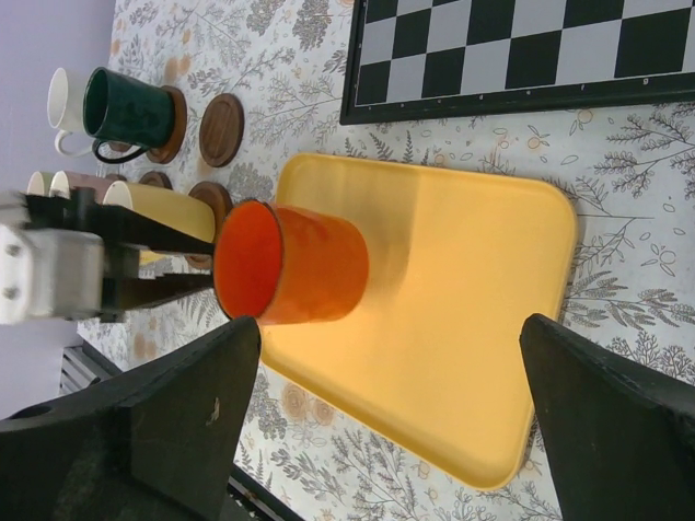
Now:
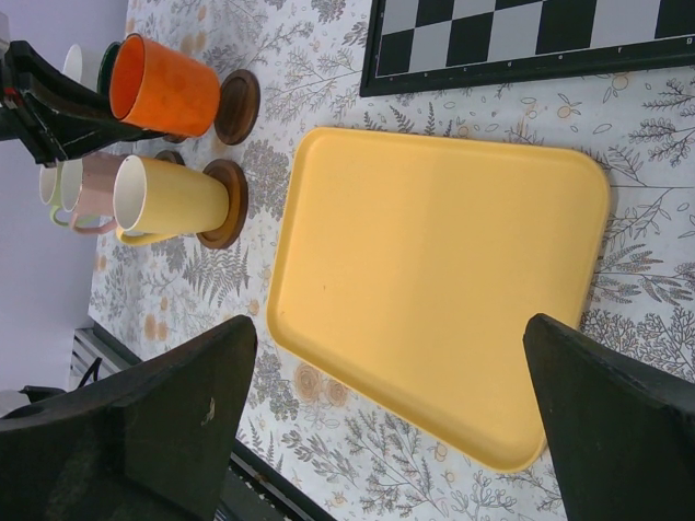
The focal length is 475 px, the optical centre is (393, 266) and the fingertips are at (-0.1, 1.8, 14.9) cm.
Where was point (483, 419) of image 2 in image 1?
[463, 438]
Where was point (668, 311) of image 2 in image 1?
[633, 335]
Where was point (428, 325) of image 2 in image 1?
[410, 347]
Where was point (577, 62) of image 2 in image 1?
[544, 98]
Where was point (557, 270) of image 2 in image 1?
[530, 295]
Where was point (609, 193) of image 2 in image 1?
[576, 221]
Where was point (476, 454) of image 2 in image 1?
[457, 473]
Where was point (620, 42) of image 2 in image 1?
[582, 80]
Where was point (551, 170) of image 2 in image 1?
[522, 198]
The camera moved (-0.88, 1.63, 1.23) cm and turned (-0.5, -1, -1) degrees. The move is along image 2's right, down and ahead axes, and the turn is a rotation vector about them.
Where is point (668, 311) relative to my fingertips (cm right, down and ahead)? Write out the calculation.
In image 1: (633, 335)
Lens distortion: small
Corrected for the turn = (633, 335) rotated by (0.5, 1, 1) degrees = (642, 336)
Shift in x = 642 - 668 = -26 px
Pixels from centre = 642 - 393 = 249 px
Depth = (focal length × move right - pixels from centre × move ahead) / shift = (475 × (-0.88) - 249 × 1.23) / (-26) = (-418 - 306.27) / (-26) = -724.27 / (-26) = 27.9 cm
Right of the camera ≈ 16.4 cm
Down from the camera ≈ 2.7 cm
From the fingertips = (right, down, depth) - fingertips = (16.4, 2.7, 27.9) - (-0.1, 1.8, 14.9) = (16.5, 0.9, 13.0) cm
Between the fingers? no
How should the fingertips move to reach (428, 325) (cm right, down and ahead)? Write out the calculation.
In image 1: (410, 347)
Lens distortion: small
Corrected for the turn = (410, 347) rotated by (0.5, 1, 1) degrees = (417, 343)
Shift in y = 343 - 325 = 18 px
Pixels from centre = 343 - 266 = 77 px
Depth = (focal length × move down - pixels from centre × move ahead) / shift = (475 × 1.63 - 77 × 1.23) / 18 = (774.25 - 94.71) / 18 = 679.54 / 18 = 37.8 cm
Right of the camera = (x - centre x) × depth / focal length = (428 - 393) × 37.8 / 475 = 2.8 cm
Down from the camera = (y - centre y) × depth / focal length = (325 - 266) × 37.8 / 475 = 4.7 cm
From the fingertips = (right, down, depth) - fingertips = (2.8, 4.7, 37.8) - (-0.1, 1.8, 14.9) = (2.9, 2.9, 22.9) cm
Between the fingers? no
